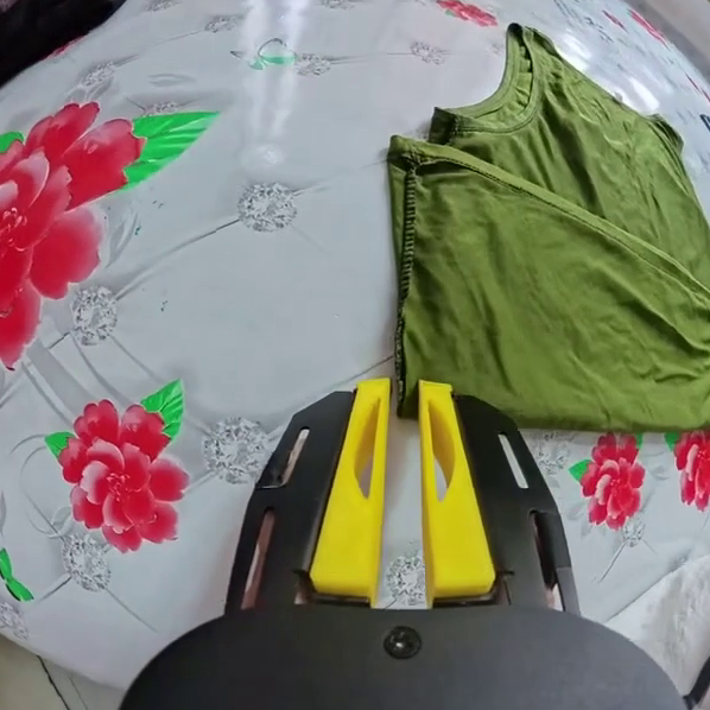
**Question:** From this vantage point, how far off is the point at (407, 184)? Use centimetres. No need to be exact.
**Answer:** Depth: 20 centimetres.

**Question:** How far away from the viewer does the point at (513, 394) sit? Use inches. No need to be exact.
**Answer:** About 7 inches.

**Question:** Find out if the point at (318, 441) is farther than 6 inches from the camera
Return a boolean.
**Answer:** False

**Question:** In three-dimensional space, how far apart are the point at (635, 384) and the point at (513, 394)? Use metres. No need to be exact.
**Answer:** Close to 0.13 metres.

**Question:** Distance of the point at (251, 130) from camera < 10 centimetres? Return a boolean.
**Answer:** False

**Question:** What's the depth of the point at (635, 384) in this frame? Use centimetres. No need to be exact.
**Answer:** Close to 21 centimetres.

